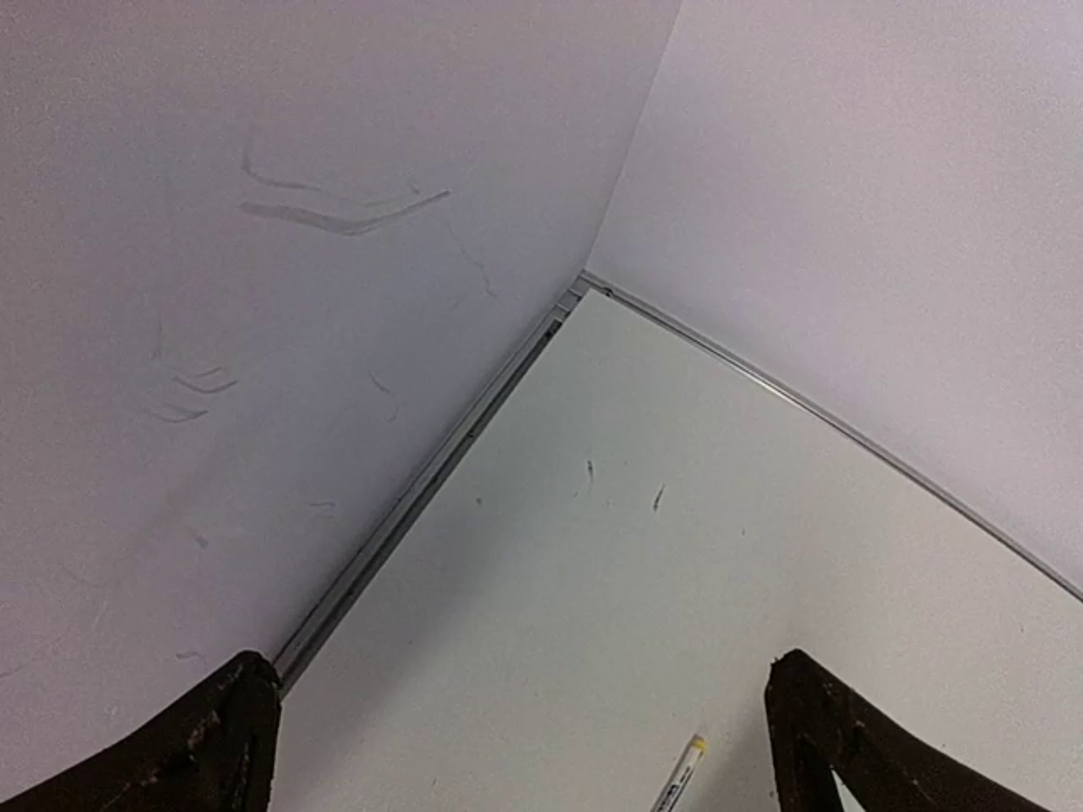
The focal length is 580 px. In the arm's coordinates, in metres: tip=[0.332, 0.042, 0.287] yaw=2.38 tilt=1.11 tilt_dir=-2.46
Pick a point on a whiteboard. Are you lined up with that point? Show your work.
Whiteboard: at (652, 528)
Going straight down, the gripper lands at: (420, 742)
Offset right in the image ≈ 0.172 m
Offset up in the image ≈ 0.171 m
Image right, in the arm's axes = (cos(yaw), sin(yaw)) = (cos(2.38), sin(2.38)) = (-0.724, 0.690)
Image up, in the arm's axes = (-sin(yaw), cos(yaw)) = (-0.690, -0.724)
Move = offset right × image right + offset up × image up = 0.172 × (-0.724, 0.690) + 0.171 × (-0.690, -0.724) = (-0.243, -0.005) m
Target = tip + move = (0.332, 0.042) + (-0.243, -0.005) = (0.089, 0.037) m
Distance to move = √((-0.243)² + (-0.005)²) = 0.243 m
Lined up (within 0.02 m)? 0.243 ≥ 0.02, so no
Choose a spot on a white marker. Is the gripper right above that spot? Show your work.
White marker: at (682, 773)
Going straight down, the gripper lands at: (420, 742)
Offset right in the image ≈ 0.182 m
Offset up in the image ≈ -0.024 m
Image right, in the arm's axes = (cos(yaw), sin(yaw)) = (cos(2.38), sin(2.38)) = (-0.724, 0.690)
Image up, in the arm's axes = (-sin(yaw), cos(yaw)) = (-0.690, -0.724)
Move = offset right × image right + offset up × image up = 0.182 × (-0.724, 0.690) + (-0.024) × (-0.690, -0.724) = (-0.115, 0.143) m
Target = tip + move = (0.332, 0.042) + (-0.115, 0.143) = (0.217, 0.185) m
Distance to move = √((-0.115)² + 0.143²) = 0.184 m
Lined up (within 0.02 m)? 0.184 ≥ 0.02, so no
